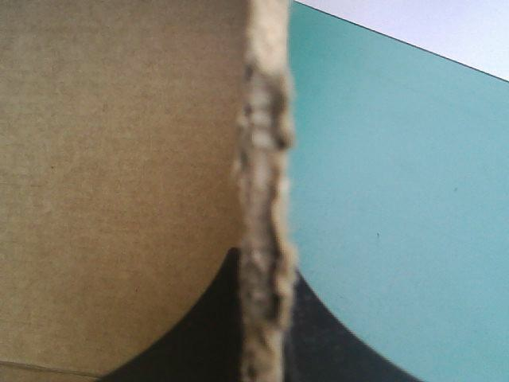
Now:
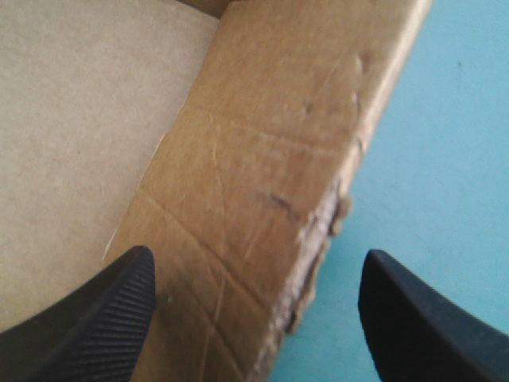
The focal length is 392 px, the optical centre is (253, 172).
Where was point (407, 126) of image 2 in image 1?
[353, 265]
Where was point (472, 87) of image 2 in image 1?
[388, 248]
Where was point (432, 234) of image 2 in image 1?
[366, 330]
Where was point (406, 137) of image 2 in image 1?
[352, 271]
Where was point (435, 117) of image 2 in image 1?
[368, 262]
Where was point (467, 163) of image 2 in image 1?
[386, 290]
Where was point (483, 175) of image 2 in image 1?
[395, 297]
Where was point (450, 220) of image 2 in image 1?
[376, 322]
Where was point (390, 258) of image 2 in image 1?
on the gripper
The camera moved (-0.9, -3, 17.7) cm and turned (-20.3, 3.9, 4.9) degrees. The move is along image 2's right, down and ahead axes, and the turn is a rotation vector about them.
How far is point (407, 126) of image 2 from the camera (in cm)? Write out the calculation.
Same point in image 1: (353, 265)
Lens distortion: small
With the camera's turn undone = (353, 265) rotated by (20.3, -3.9, -4.9) degrees = (325, 117)
Parallax in x = 325 - 407 = -82 px
Pixels from centre = 325 - 253 = 72 px
Depth = (focal length * move right - pixels from centre * move ahead) / parallax = (392 * (-0.9) - 72 * 17.7) / (-82) = (-352.8 - 1274.4) / (-82) = -1627.2 / (-82) = 19.8 cm
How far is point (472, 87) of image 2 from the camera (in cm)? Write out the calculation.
Same point in image 1: (388, 248)
Lens distortion: small
With the camera's turn undone = (388, 248) rotated by (20.3, -3.9, -4.9) degrees = (358, 97)
Parallax in x = 358 - 472 = -114 px
Pixels from centre = 358 - 253 = 105 px
Depth = (focal length * move right - pixels from centre * move ahead) / parallax = (392 * (-0.9) - 105 * 17.7) / (-114) = (-352.8 - 1858.5) / (-114) = -2211.3 / (-114) = 19.4 cm
